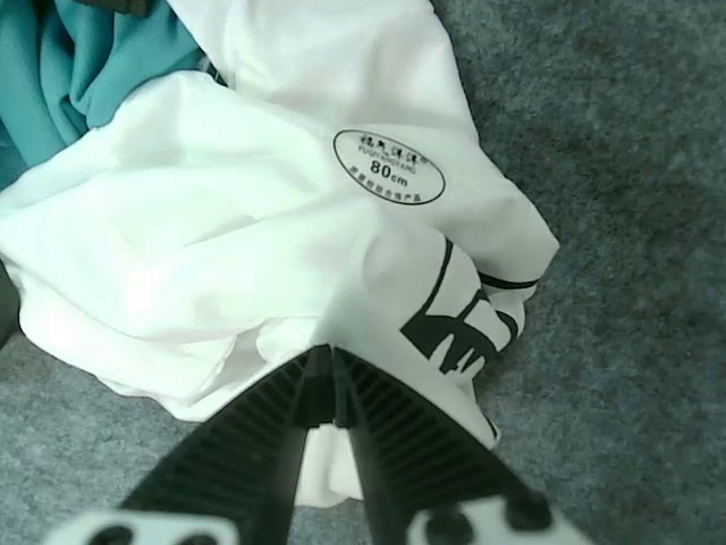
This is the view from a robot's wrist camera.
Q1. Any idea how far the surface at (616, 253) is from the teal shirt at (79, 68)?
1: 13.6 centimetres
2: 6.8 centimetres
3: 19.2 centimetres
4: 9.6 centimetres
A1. 3

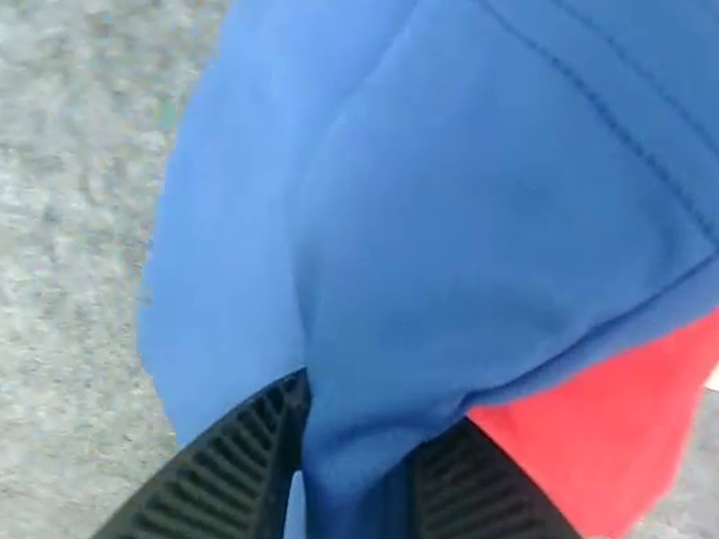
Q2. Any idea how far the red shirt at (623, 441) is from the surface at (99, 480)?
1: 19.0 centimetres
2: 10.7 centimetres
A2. 1

